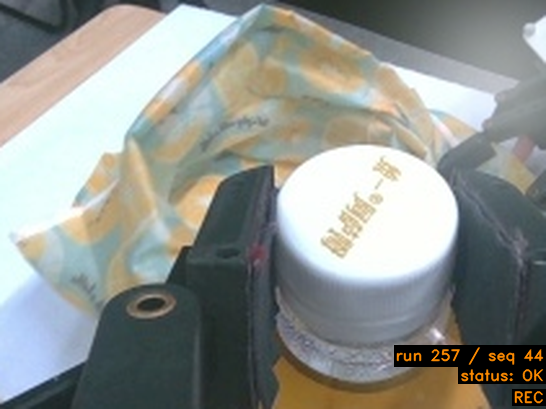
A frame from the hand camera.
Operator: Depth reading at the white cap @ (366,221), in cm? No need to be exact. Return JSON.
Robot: {"estimate_cm": 9}
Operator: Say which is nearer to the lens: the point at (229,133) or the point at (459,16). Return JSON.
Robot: {"estimate": "point at (229,133)"}
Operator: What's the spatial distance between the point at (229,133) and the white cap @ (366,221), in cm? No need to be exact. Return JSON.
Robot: {"estimate_cm": 30}
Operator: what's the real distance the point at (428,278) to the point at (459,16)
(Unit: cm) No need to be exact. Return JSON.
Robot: {"estimate_cm": 139}
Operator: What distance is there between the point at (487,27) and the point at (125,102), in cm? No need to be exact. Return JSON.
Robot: {"estimate_cm": 110}
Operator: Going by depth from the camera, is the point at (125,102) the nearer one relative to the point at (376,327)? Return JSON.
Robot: {"estimate": false}
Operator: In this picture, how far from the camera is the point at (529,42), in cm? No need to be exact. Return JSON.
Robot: {"estimate_cm": 32}
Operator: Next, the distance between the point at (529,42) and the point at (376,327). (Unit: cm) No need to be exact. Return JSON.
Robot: {"estimate_cm": 29}
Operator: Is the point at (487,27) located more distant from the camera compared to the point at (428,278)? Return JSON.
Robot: {"estimate": true}
